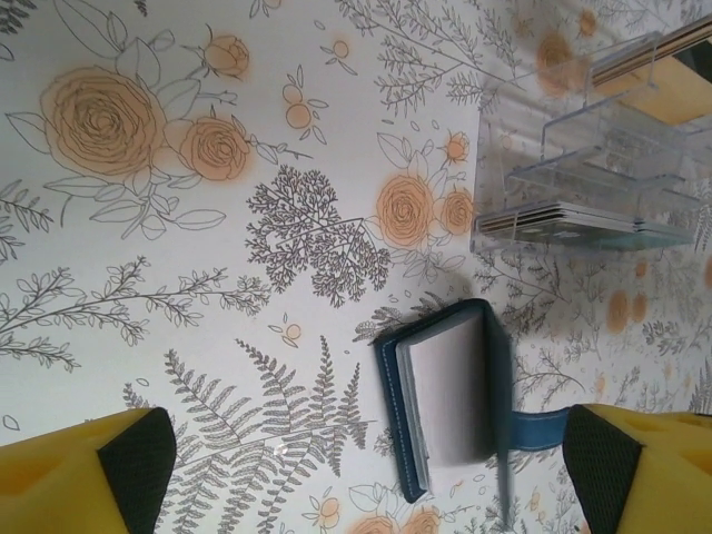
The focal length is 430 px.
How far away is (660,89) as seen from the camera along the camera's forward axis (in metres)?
0.211

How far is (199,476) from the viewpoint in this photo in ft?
0.623

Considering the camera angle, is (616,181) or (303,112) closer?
(303,112)

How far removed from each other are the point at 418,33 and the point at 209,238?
161mm

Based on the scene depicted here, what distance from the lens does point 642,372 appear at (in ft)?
1.387

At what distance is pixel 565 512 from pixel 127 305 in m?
0.380

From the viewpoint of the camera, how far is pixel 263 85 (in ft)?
0.631

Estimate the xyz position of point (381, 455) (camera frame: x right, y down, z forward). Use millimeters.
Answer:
(12, 107, 246)

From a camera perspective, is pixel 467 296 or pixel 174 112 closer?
pixel 174 112

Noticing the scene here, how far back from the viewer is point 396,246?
0.241 m

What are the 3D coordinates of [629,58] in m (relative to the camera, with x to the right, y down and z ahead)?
(0.125, -0.097, 0.198)

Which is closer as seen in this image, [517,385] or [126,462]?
[126,462]

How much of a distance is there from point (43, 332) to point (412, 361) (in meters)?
0.168

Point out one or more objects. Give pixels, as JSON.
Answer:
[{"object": "clear box", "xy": [579, 167]}]

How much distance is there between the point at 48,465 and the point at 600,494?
98 millimetres

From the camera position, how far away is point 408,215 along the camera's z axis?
9.61 inches

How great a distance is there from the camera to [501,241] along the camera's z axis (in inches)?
11.39

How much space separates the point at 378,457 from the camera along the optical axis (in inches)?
9.66
